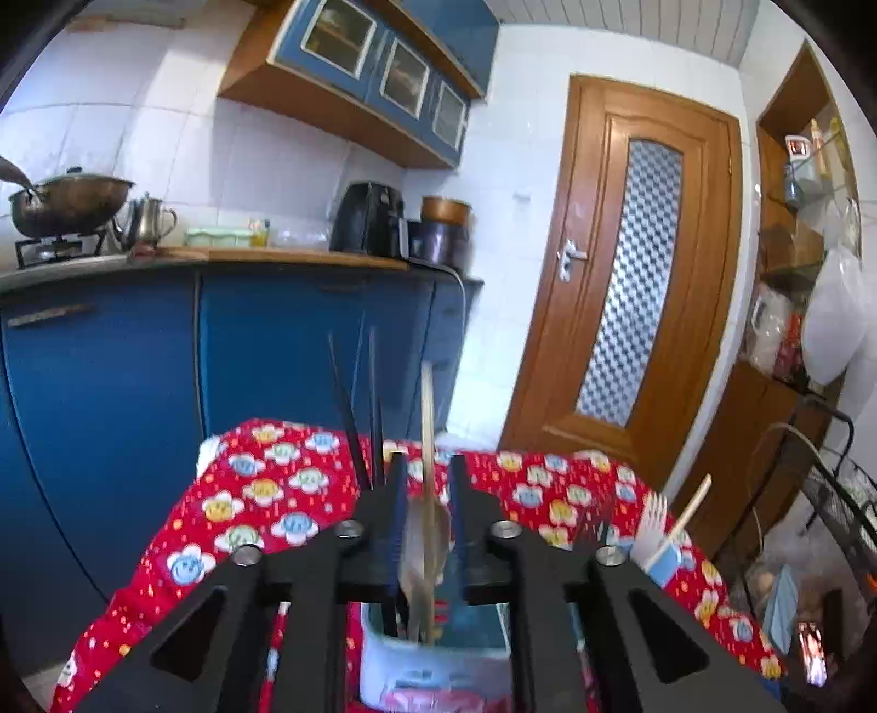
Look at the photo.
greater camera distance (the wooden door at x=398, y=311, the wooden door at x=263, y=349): The wooden door at x=398, y=311.
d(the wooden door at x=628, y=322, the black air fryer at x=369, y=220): 110.4 cm.
